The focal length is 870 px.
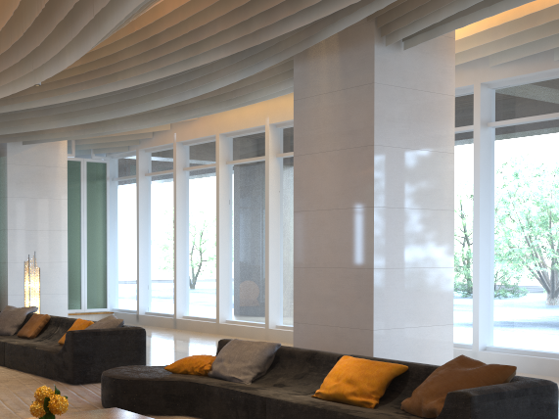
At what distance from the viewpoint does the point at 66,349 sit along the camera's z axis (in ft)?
29.6

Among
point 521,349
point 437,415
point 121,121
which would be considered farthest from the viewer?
point 121,121

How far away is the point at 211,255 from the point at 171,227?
57.2 inches

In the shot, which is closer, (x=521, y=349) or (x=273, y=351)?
(x=273, y=351)

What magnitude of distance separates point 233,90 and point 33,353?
472 centimetres

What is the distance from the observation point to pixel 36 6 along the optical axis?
28.3ft

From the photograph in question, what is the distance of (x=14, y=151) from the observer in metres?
16.4

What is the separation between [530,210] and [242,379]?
16.3ft

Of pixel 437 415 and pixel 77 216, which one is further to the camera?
pixel 77 216

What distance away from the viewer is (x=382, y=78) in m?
9.03

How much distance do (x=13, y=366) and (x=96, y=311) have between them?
7.81 metres

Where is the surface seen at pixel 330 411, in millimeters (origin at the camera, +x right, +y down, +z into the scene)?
(347, 1381, 5877)

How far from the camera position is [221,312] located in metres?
15.1

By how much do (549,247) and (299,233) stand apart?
3.01 metres

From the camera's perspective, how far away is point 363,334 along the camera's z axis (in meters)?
8.92

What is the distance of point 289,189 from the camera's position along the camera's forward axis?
14.0 meters

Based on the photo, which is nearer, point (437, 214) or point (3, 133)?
point (437, 214)

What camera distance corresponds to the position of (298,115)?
32.3 feet

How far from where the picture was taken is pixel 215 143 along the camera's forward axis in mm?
15268

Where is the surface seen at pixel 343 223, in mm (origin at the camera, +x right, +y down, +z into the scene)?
(665, 155, 9217)

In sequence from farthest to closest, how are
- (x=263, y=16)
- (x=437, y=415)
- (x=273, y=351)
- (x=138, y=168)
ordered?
(x=138, y=168) → (x=263, y=16) → (x=273, y=351) → (x=437, y=415)

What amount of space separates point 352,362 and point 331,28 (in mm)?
3557

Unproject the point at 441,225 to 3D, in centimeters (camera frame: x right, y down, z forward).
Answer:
(174, 18, 953)
